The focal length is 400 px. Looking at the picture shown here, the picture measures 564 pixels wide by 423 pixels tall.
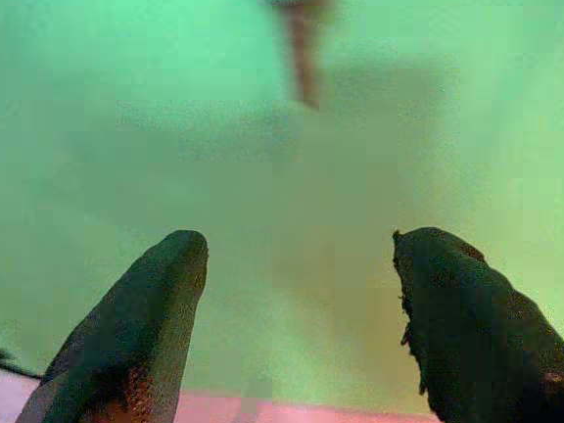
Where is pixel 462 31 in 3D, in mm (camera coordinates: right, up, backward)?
(54, 54, -118)

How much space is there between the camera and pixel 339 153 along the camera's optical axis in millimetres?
148

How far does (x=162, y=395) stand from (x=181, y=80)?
110mm

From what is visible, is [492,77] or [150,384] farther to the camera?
[492,77]

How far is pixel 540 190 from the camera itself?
5.79 inches

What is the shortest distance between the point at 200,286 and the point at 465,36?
0.11m

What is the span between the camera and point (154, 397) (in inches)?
2.54

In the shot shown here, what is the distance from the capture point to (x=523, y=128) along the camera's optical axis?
0.439 ft

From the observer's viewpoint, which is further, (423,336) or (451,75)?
(451,75)

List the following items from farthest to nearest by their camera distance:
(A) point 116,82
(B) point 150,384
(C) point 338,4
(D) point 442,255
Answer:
(A) point 116,82 > (C) point 338,4 > (D) point 442,255 > (B) point 150,384

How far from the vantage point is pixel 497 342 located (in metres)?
0.06

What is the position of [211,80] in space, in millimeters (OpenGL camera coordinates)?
(-25, 47, -141)

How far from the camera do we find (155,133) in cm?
15.8

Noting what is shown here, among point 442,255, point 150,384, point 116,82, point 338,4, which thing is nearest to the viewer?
point 150,384

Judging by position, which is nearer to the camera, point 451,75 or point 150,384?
point 150,384

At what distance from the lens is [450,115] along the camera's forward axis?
0.13m

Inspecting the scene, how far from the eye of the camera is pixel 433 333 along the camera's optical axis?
8.1 centimetres

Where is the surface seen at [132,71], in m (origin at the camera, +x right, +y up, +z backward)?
(-0.055, 0.052, -0.144)

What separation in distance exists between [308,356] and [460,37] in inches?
7.12

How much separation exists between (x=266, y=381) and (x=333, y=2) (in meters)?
0.23

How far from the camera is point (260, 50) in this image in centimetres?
13.1

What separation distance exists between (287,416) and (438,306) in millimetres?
246
